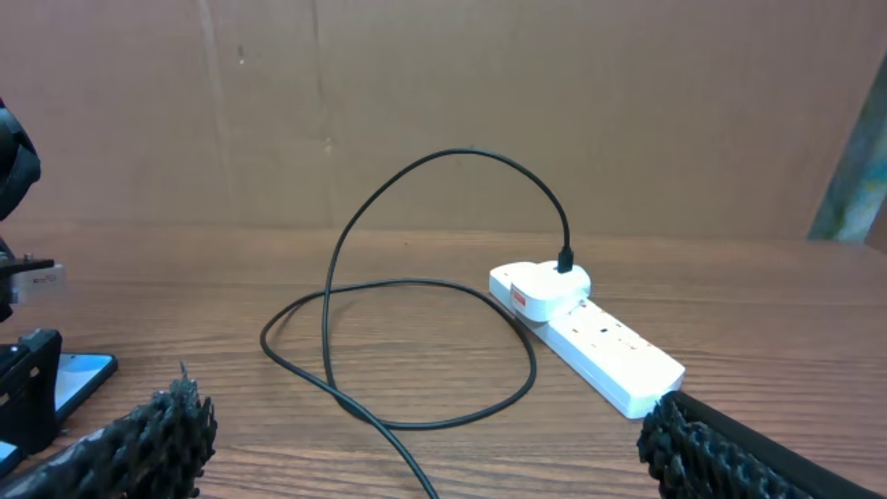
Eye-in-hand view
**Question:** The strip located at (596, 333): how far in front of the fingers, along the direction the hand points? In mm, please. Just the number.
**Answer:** 240

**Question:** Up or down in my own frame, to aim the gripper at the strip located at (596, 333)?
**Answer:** down

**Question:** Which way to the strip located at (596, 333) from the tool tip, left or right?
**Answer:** right

